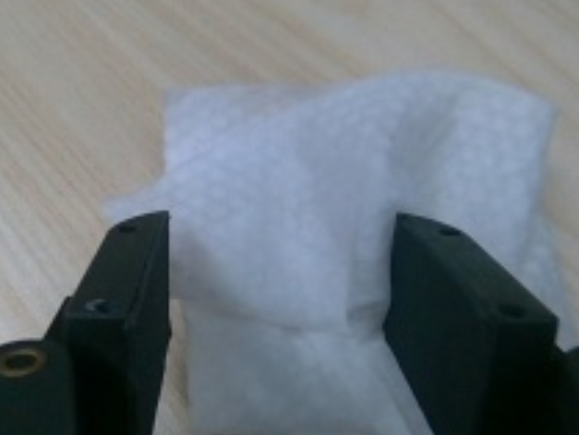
(1) camera to the surface at x=452, y=203 distance pls
Roughly is fine.
Solution: 10 cm
(2) camera to the crumpled white tissue at x=355, y=259 distance pls
Roughly is fine.
Solution: 9 cm
(3) camera to the surface at x=106, y=162 distance pls
Roughly is fine.
Solution: 13 cm
